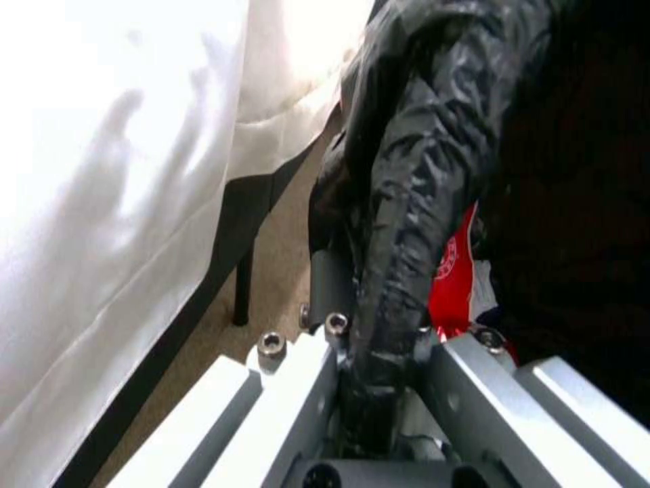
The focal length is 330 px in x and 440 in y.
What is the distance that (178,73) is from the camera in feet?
0.38

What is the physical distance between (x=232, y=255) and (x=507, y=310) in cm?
27.9

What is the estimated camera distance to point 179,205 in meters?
0.14

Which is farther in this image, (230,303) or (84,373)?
(230,303)

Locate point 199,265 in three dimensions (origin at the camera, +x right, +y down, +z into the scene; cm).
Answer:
(-6.9, 1.0, 18.2)

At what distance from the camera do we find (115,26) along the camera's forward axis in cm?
9.2

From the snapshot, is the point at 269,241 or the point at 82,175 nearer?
the point at 82,175

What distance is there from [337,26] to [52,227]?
0.22 meters

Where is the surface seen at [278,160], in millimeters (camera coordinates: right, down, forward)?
(-36, -49, 264)

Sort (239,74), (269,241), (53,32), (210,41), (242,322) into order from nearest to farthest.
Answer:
(53,32), (210,41), (239,74), (242,322), (269,241)

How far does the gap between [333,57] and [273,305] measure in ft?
1.38

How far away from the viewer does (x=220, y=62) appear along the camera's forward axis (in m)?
0.13

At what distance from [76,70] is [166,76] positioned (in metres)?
0.03

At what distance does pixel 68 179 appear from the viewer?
0.09m

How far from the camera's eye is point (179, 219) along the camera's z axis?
0.15m

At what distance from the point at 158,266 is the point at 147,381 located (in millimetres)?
172

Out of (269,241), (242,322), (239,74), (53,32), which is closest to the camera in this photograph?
(53,32)

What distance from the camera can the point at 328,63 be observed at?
0.872 ft

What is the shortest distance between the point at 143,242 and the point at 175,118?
4.0 centimetres

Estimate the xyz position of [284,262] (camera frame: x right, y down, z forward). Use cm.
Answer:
(-8.4, 3.2, 69.3)

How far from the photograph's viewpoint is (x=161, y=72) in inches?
4.25

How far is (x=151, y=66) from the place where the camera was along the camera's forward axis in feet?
0.34

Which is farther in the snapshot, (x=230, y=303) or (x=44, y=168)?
(x=230, y=303)
